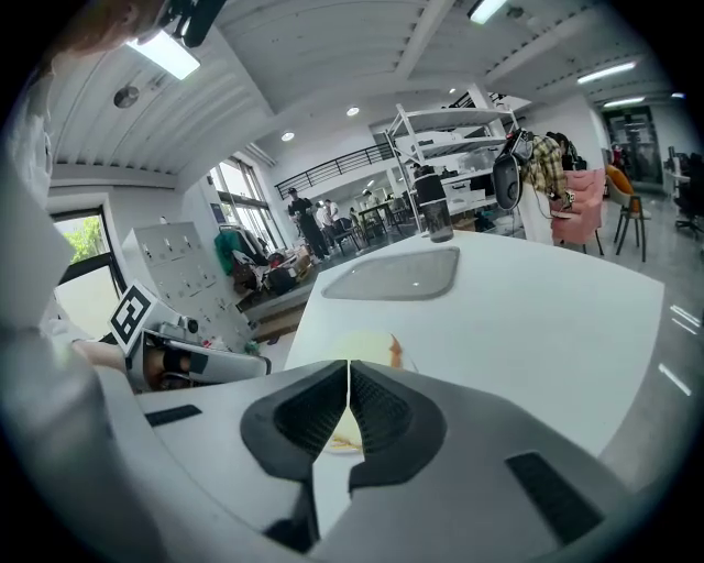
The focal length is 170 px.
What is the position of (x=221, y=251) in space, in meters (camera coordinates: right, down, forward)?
(-2.257, -0.485, 2.446)

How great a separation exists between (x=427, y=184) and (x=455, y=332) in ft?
1.54

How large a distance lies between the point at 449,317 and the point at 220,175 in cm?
568.2

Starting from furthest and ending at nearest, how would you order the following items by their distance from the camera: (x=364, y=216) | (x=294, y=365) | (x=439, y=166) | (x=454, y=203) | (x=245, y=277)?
(x=364, y=216) → (x=245, y=277) → (x=439, y=166) → (x=454, y=203) → (x=294, y=365)

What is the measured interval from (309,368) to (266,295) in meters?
3.05

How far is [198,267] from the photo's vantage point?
1.60 m

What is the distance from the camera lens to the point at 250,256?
9.127 ft

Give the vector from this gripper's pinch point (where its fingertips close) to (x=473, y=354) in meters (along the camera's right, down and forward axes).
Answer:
(0.143, 0.031, 0.045)

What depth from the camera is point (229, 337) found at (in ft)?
5.64

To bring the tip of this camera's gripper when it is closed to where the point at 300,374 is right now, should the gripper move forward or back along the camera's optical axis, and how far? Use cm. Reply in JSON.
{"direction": "back", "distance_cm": 2.6}

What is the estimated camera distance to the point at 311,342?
11.62 inches

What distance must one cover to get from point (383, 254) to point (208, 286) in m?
2.16

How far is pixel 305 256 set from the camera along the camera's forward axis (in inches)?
141.59

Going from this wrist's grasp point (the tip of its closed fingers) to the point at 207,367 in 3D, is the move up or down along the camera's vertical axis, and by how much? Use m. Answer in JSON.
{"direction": "down", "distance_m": 0.029}

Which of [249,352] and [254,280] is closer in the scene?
[249,352]

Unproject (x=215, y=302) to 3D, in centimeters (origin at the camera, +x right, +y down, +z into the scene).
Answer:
(-168.2, 29.5, 170.5)

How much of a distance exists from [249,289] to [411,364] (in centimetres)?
322.9

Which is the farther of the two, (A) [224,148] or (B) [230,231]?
(B) [230,231]

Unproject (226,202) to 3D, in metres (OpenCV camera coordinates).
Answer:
(-3.248, -1.979, 3.487)

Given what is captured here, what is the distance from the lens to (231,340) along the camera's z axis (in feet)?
5.67

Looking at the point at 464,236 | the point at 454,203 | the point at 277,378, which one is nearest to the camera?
the point at 277,378

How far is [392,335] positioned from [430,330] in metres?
0.06

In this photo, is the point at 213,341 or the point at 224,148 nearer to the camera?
the point at 213,341

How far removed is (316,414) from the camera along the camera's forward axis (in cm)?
7.4

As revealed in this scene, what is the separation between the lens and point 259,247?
311.7 cm

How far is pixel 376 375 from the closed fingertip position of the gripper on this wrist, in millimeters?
33

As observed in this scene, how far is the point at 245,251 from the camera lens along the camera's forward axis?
2.72 meters
